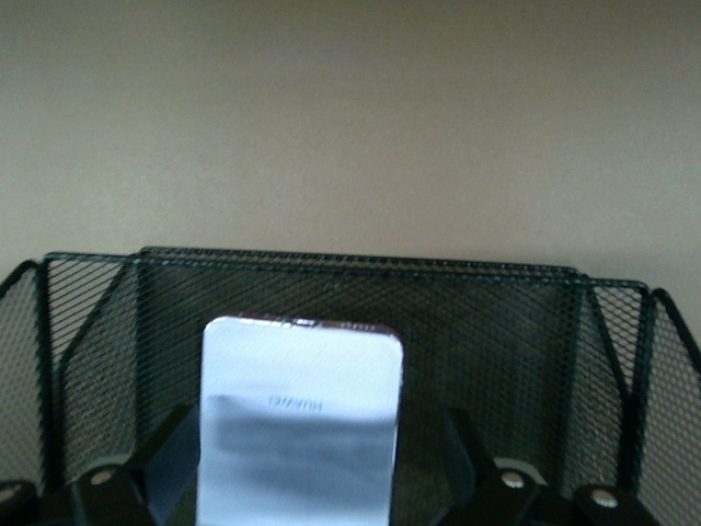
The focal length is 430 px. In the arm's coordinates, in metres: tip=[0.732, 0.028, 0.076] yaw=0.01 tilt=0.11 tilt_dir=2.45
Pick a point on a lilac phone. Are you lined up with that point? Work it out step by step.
Lilac phone: pixel (301, 429)
Going straight down, the gripper lands at: (325, 419)
Error right in the image ~ -0.008 m
Error up in the image ~ 0.000 m
Image right, in the arm's axes = (cos(yaw), sin(yaw)) = (cos(0.01), sin(0.01)) = (1.000, 0.010)
Image up, in the arm's axes = (-sin(yaw), cos(yaw)) = (-0.010, 1.000)
Move = error right * image right + error up * image up = -0.008 * (1.000, 0.010) + 0.000 * (-0.010, 1.000) = (-0.008, 0.000) m
New position = tip + move = (0.732, 0.028) + (-0.008, 0.000) = (0.724, 0.028) m
Distance to move = sqrt((-0.008)**2 + 0.000**2) = 0.008 m
Lined up (within 0.02 m)? 0.008 < 0.02, so yes
